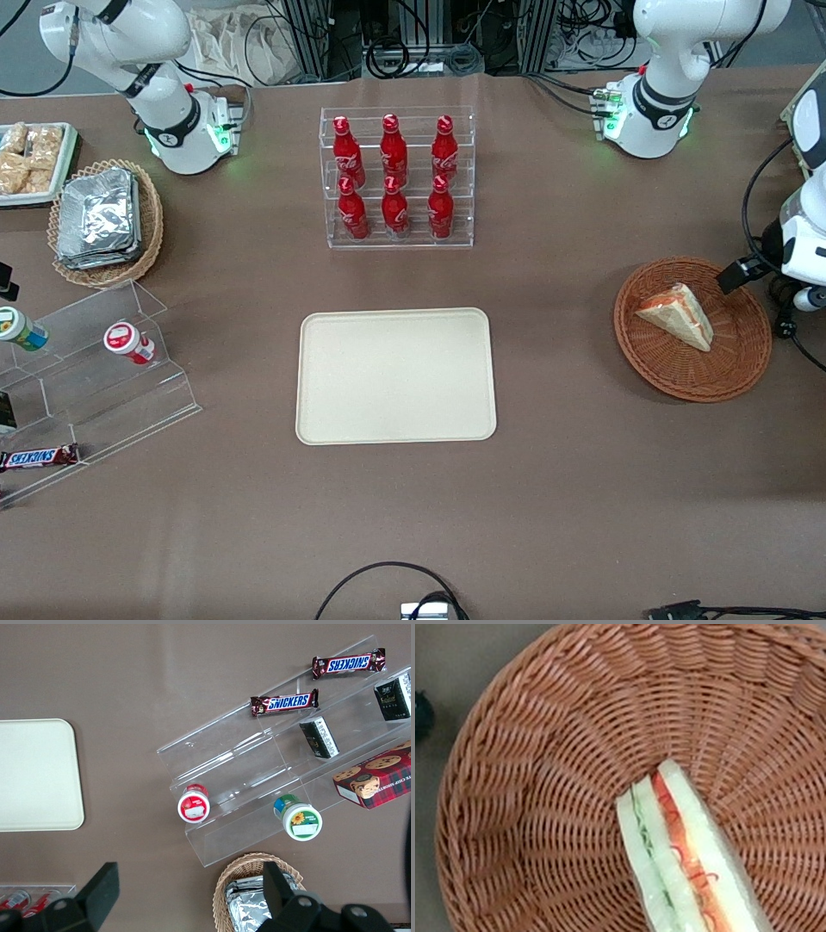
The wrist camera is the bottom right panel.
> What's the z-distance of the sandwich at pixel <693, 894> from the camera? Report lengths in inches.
Somewhere near 12.3 inches.
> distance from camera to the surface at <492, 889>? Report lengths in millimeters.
Close to 395 millimeters.
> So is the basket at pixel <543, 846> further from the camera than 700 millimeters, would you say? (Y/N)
N
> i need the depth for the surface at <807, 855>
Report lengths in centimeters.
37.4 centimeters from the camera.
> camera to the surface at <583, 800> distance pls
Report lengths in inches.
Its depth is about 15.7 inches.
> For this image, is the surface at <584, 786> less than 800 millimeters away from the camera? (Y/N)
Y
